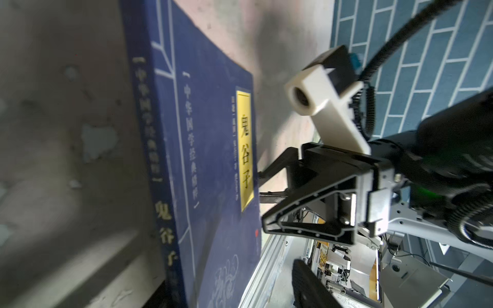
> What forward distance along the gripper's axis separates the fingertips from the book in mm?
17 mm.
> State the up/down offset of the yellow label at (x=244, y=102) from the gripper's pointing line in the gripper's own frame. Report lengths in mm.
Up: 70 mm.
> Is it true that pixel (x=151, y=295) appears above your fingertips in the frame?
No.
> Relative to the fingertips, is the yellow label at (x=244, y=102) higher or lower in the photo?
Higher.
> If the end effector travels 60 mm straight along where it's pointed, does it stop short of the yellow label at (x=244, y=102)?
Yes.
